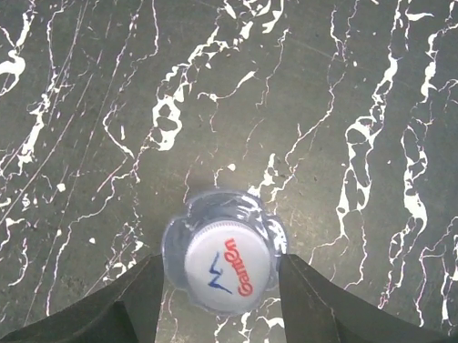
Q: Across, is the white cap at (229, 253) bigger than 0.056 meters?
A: no
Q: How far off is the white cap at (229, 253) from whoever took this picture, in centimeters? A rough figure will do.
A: The white cap at (229, 253) has a depth from the camera of 13 centimeters.
